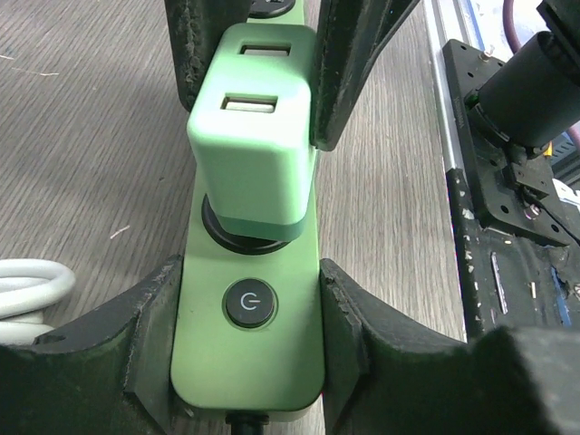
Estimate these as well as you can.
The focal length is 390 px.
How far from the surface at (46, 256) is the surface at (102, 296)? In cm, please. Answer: ~2.7 centimeters.
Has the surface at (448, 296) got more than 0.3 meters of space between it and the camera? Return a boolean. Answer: False
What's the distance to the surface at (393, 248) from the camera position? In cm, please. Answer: ~21.7 centimeters.
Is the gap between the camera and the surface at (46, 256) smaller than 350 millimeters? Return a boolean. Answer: True
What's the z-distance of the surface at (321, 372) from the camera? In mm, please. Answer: ~113 millimeters.
